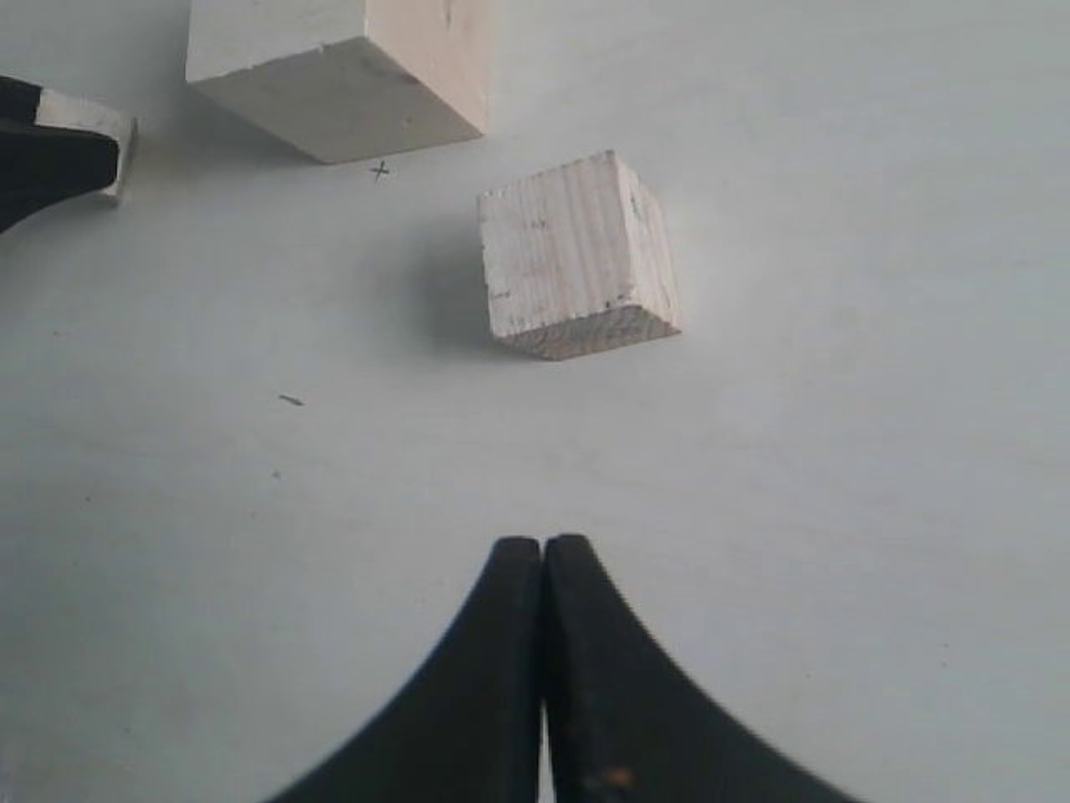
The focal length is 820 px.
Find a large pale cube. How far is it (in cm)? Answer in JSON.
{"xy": [351, 79], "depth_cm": 28.9}
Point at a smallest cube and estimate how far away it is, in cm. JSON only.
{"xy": [577, 260], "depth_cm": 25.6}
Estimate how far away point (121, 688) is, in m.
0.382
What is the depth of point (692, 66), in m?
0.301
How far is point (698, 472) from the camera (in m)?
0.280
